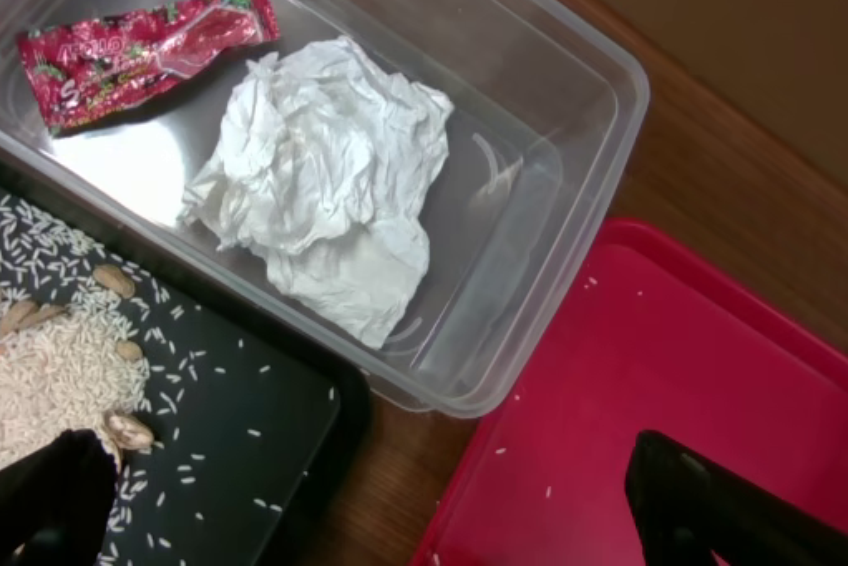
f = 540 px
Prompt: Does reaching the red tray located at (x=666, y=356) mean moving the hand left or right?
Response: right

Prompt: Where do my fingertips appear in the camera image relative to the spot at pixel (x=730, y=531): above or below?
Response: Above.

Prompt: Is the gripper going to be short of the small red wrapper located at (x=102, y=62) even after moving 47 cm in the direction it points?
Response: No.

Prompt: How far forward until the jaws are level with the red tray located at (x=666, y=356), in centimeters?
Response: 21.1

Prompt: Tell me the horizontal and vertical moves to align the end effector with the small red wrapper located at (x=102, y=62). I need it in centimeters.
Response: left by 14.5 / up by 4.5

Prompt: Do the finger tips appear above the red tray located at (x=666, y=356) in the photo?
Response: No.

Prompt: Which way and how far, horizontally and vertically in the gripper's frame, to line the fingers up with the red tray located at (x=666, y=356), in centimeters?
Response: right by 18.8 / down by 12.7

